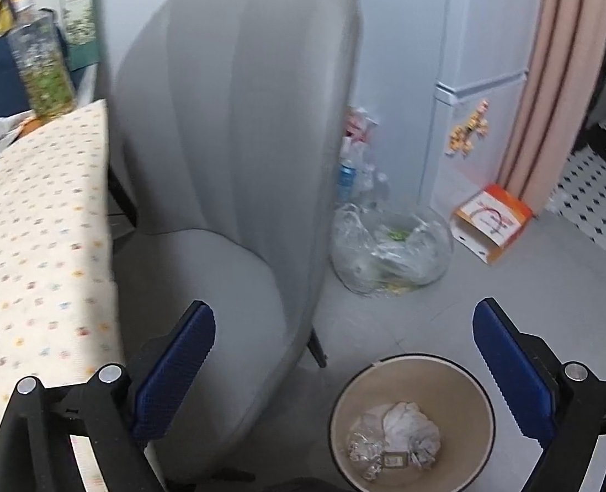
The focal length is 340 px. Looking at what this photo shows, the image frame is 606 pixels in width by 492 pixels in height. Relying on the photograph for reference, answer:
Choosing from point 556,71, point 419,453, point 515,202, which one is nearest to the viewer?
point 419,453

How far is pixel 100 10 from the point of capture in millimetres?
627

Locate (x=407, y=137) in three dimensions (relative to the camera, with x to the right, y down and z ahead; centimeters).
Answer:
(30.2, -31.6, 92.5)

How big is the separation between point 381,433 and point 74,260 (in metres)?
0.624

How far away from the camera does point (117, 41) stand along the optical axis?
0.720 metres

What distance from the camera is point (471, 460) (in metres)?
0.402

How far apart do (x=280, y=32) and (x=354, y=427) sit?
0.701 metres

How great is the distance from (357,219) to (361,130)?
318mm

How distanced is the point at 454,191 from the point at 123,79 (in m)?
0.983

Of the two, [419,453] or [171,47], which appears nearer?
[171,47]

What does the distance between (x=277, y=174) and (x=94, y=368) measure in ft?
1.040

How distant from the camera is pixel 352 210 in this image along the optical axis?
949 millimetres

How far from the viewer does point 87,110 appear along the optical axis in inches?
16.44

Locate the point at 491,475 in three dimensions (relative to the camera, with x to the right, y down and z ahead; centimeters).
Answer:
(45.4, 61.6, 62.7)

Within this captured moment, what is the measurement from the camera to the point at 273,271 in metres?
0.575

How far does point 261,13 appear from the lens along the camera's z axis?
37.9 centimetres

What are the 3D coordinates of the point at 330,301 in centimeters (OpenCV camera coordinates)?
(8.3, 17.2, 103.2)

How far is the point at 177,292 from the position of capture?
1.866ft

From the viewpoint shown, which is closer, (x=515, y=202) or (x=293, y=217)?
(x=293, y=217)

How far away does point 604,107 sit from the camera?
1.455 metres

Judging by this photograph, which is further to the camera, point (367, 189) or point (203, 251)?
point (367, 189)

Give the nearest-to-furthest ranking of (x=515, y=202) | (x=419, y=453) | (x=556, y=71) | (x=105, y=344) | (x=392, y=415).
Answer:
(x=105, y=344), (x=419, y=453), (x=392, y=415), (x=556, y=71), (x=515, y=202)

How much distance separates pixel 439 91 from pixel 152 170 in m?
0.687
